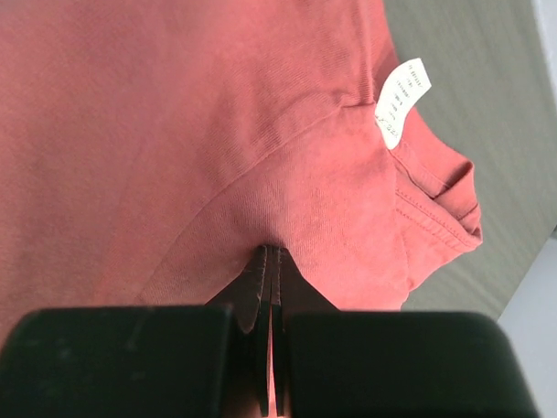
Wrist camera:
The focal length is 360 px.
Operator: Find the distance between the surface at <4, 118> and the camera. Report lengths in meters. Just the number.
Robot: 0.09
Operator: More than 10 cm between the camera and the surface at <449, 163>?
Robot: Yes.
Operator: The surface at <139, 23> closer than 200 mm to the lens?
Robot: Yes.
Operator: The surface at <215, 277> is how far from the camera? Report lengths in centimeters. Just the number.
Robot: 14
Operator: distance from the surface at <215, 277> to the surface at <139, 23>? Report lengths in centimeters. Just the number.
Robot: 9
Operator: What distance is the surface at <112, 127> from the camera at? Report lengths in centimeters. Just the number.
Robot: 10
